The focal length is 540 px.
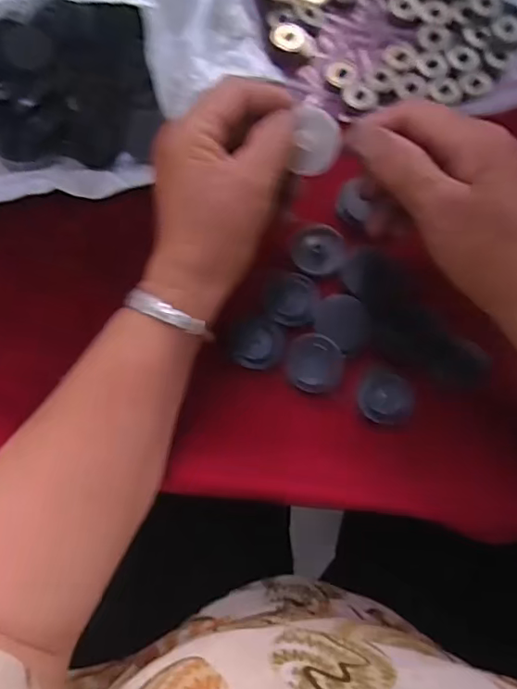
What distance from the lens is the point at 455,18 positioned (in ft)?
1.288

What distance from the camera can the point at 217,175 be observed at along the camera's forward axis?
0.261 m

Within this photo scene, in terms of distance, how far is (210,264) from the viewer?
26.6 cm

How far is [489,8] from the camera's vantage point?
1.273ft

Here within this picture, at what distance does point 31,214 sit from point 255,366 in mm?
178

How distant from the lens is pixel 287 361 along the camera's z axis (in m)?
0.325

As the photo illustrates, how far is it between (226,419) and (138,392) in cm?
8.0

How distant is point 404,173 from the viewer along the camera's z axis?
25.2 centimetres

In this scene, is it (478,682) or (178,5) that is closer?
(478,682)

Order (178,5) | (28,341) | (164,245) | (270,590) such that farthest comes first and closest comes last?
(270,590) → (28,341) → (178,5) → (164,245)

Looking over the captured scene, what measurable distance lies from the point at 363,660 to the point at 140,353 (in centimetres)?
18.8

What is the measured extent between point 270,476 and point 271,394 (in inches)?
2.01

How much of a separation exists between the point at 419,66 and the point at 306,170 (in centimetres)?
15.8

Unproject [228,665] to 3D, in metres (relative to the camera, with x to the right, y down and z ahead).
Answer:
(-0.014, 0.153, 0.257)

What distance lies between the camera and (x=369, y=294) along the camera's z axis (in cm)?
32.6

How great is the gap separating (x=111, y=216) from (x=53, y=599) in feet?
0.762

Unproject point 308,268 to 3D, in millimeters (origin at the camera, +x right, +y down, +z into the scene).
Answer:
(32, -49, 347)

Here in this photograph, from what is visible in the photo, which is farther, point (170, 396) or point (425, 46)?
point (425, 46)

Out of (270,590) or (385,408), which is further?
(270,590)

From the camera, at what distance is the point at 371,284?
0.324 m

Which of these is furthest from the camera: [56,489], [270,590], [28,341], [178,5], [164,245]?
[270,590]

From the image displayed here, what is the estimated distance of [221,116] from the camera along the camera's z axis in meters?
0.268

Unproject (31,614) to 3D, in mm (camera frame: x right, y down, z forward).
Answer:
(-101, 120, 241)
